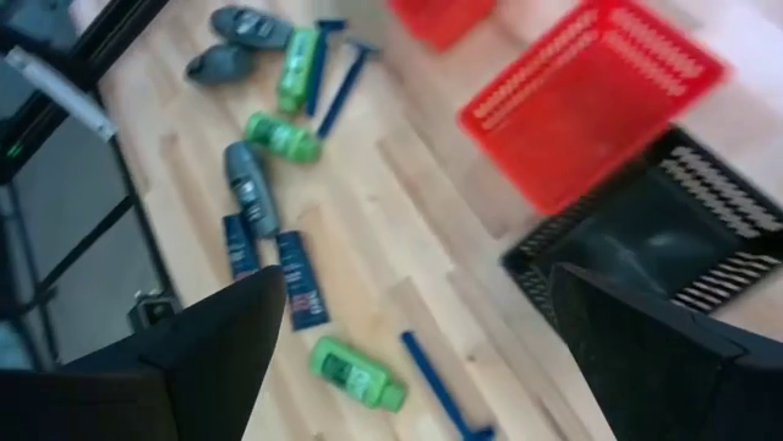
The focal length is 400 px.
what's the forward distance to the black basket at 675,230 from the fingertips along the gripper's pointing direction
(in cm) Digits only. 18.5
Vertical misalignment, gripper frame, to the green tube at 340,365: how much and which way in cm? Digits only. Count down as positive. +20.6
Which way is the green tube at 340,365 from the fingertips, left or right, and how far in cm? Digits only. Count left as positive. +5.7
